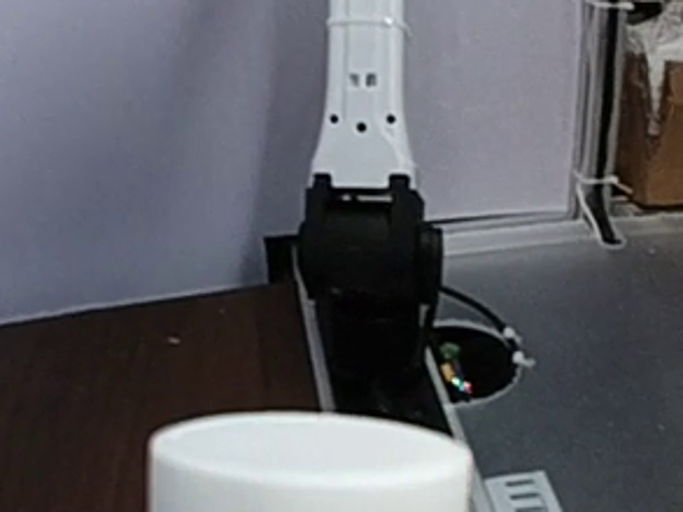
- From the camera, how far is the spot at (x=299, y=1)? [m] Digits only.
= 0.633
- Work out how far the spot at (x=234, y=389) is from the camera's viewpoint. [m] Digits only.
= 0.555
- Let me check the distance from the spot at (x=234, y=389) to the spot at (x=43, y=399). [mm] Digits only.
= 150
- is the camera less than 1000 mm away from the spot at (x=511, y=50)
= yes
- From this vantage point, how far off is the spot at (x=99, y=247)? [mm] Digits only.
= 712
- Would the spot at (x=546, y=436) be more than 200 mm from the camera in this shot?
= yes
